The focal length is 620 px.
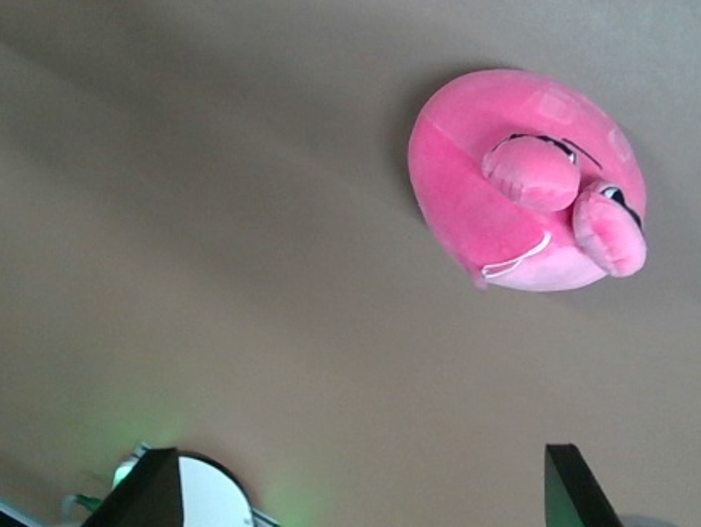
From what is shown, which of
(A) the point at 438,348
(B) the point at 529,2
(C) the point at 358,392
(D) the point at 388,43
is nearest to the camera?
(B) the point at 529,2

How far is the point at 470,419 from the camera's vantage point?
2.046 feet

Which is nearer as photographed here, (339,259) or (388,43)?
(388,43)

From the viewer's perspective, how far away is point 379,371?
0.628 meters

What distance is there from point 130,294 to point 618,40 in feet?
1.730

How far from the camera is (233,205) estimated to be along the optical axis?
59.9 cm

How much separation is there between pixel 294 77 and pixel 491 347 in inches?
12.17

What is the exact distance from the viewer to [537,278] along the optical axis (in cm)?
42.1

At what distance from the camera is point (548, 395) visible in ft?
1.947

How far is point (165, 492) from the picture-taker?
14.9 cm

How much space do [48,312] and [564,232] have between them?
0.566 meters

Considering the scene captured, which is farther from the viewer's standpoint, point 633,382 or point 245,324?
point 245,324

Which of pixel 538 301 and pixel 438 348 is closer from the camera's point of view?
pixel 538 301

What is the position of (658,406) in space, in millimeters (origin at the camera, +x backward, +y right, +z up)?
(-570, 293, -137)

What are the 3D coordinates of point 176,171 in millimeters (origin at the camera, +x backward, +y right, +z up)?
(-601, -165, 88)

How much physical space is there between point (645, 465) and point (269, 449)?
15.51 inches

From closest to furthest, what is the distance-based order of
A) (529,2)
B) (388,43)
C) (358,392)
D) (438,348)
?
(529,2)
(388,43)
(438,348)
(358,392)

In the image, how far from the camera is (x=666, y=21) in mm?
452

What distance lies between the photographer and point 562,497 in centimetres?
13.1

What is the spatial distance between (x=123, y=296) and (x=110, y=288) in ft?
0.051

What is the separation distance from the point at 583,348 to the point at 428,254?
171 mm

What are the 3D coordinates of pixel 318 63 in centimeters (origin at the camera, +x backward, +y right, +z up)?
(-53.0, -2.7, 17.3)

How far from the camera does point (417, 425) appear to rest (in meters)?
0.641
